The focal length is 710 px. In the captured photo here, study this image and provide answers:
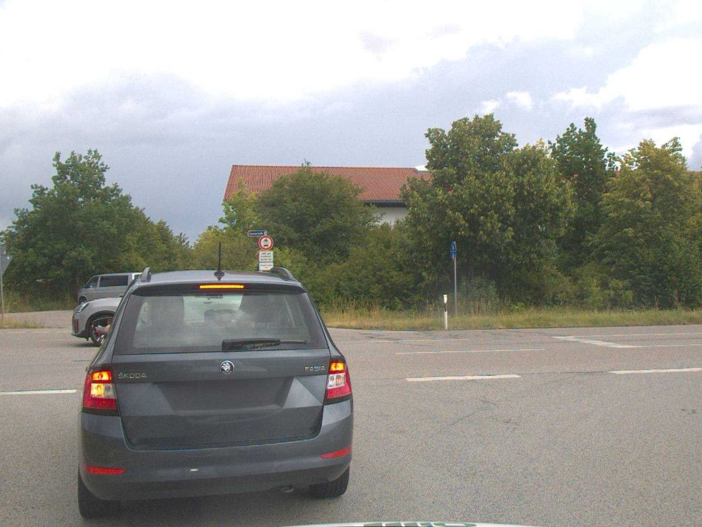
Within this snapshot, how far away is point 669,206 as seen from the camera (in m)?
34.6

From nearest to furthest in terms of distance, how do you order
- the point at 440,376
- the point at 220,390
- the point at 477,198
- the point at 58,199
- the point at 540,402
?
the point at 220,390 < the point at 540,402 < the point at 440,376 < the point at 477,198 < the point at 58,199

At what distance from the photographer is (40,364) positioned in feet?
42.2

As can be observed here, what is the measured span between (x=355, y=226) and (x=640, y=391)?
28189 millimetres

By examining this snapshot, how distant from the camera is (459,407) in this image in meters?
7.71

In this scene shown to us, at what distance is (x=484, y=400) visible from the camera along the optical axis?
817 cm

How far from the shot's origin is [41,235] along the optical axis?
43.3m

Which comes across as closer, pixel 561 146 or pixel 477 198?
pixel 477 198

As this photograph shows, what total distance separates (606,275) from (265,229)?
16.6 meters

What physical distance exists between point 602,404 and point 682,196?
26677 millimetres

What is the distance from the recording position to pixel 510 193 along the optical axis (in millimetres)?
28382

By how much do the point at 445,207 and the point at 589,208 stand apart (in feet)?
36.8

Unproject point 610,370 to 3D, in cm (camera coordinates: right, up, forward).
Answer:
(377, -148, 1013)

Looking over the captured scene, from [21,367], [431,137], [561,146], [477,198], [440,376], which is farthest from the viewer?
[561,146]

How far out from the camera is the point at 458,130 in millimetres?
29936

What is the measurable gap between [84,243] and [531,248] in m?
29.1

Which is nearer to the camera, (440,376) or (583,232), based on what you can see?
(440,376)

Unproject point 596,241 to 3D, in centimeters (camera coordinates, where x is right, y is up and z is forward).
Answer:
(1129, 95, 3212)

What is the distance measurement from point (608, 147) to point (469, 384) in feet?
102

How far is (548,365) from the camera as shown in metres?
11.0

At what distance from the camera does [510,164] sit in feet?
98.4

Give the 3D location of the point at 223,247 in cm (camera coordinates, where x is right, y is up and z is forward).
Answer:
(-623, 73, 3504)

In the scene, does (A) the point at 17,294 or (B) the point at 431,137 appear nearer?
(B) the point at 431,137
